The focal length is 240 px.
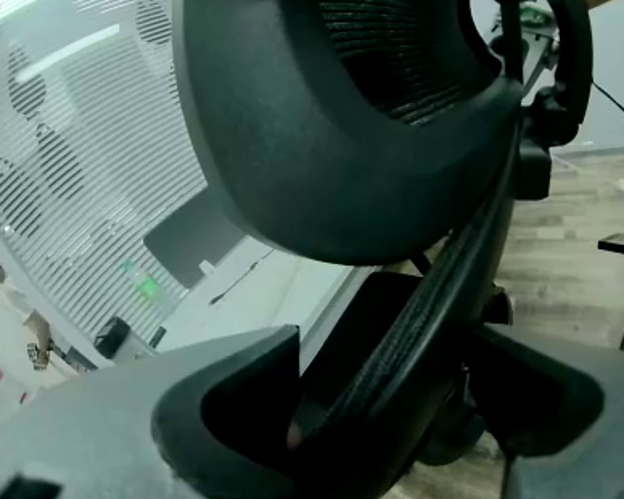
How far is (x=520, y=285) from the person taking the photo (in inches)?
34.98

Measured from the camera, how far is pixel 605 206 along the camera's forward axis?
0.707 meters

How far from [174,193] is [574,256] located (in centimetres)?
177.9

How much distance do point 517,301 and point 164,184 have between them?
5.055 feet

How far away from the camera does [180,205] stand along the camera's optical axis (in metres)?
0.872

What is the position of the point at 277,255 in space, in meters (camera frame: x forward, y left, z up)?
(0.748, 0.102, -0.017)

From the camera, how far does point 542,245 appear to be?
2.971ft

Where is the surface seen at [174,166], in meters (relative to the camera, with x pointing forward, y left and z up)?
(0.876, 0.528, 0.287)

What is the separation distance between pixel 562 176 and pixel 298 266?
72.47 inches

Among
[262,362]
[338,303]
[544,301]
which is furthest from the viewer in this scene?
[544,301]

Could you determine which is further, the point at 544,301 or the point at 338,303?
the point at 544,301

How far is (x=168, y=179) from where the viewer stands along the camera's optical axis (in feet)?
2.842

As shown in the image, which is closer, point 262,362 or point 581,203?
point 262,362

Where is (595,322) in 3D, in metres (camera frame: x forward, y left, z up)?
(0.540, -1.071, -0.363)

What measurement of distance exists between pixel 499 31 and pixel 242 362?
45.4 centimetres

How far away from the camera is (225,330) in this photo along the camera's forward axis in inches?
23.78

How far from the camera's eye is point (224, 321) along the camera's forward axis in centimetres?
63.7

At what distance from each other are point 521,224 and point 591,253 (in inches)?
17.70

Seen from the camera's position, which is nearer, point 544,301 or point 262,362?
point 262,362

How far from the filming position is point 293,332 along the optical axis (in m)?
0.113

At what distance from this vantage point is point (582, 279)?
0.662m

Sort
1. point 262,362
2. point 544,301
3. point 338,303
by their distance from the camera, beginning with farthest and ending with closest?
1. point 544,301
2. point 338,303
3. point 262,362

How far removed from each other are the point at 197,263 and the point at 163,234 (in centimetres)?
15.3
